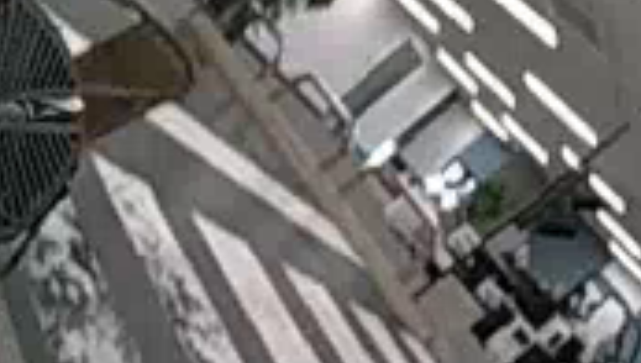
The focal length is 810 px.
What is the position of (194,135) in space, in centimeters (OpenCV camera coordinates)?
(-81.0, -30.7, 521.8)

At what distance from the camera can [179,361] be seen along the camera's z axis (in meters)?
2.717

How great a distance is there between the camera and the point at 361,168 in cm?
807.8

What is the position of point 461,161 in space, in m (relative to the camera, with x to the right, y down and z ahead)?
(1.420, -0.216, 8.105)

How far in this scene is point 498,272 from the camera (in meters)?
7.935

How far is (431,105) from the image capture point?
819.4 cm

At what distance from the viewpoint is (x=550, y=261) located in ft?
26.137

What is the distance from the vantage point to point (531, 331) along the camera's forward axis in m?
7.798

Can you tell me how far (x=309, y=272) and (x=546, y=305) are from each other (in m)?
3.654

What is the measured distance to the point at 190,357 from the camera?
2821 mm

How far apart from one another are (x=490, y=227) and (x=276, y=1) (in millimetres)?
3198

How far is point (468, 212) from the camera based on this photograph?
26.363ft

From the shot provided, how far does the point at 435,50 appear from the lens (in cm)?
815.6

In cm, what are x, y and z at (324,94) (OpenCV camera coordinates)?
(4.3, -90.5, 824.7)

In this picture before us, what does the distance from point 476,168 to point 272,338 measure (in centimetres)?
485.3
